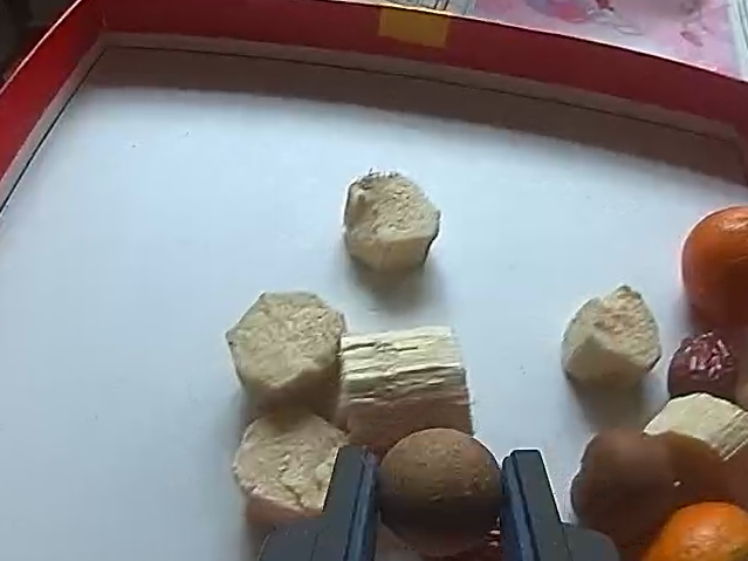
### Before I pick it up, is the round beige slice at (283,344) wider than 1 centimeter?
Yes

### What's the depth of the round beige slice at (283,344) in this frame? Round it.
6 inches

